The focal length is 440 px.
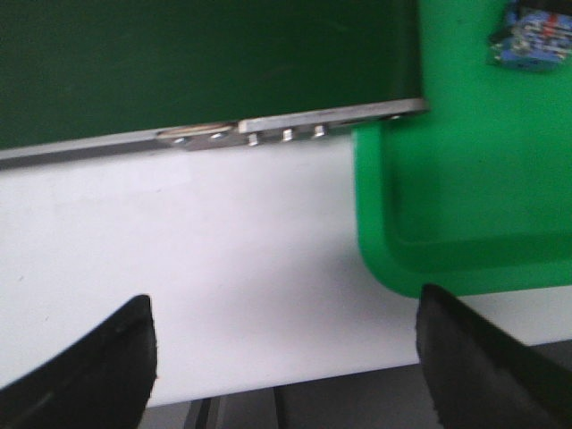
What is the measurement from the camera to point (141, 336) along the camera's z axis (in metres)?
0.101

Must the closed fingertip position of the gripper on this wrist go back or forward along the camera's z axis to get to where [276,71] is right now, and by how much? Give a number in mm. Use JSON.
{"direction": "forward", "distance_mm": 66}

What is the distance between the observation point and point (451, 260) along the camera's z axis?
0.788ft

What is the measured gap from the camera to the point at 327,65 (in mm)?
183

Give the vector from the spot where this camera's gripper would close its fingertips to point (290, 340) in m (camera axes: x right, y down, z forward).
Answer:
(0.001, 0.048, 0.142)

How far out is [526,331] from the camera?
0.262 metres

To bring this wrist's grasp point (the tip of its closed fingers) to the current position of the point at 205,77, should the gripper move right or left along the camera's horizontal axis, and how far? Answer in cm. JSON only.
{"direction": "left", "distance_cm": 3.5}

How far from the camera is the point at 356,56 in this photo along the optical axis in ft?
0.602

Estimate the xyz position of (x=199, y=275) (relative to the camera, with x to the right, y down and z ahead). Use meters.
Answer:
(-0.048, 0.042, 0.256)

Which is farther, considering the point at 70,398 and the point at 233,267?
the point at 233,267

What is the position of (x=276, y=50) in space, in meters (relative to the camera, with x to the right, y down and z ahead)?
(-0.003, -0.063, 0.182)

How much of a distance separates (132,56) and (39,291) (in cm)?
15.3

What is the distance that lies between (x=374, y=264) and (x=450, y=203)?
0.213 feet

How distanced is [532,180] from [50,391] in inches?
10.36

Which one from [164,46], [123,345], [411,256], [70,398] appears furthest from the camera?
[411,256]

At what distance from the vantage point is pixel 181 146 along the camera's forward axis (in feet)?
0.692

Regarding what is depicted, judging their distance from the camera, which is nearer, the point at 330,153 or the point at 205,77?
the point at 205,77

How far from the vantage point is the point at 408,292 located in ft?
0.757

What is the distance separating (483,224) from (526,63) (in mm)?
90

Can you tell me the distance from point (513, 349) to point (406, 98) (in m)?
0.125

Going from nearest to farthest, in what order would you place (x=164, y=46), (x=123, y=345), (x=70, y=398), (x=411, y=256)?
(x=70, y=398)
(x=123, y=345)
(x=164, y=46)
(x=411, y=256)

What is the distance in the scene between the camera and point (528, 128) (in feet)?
0.837

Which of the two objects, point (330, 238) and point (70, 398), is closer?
point (70, 398)

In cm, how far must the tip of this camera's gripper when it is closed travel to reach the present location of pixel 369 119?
10.9

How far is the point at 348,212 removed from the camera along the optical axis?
25.8cm

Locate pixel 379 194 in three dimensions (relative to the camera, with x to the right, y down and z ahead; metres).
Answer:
(0.050, -0.005, 0.230)

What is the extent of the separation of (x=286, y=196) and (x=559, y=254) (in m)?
0.150
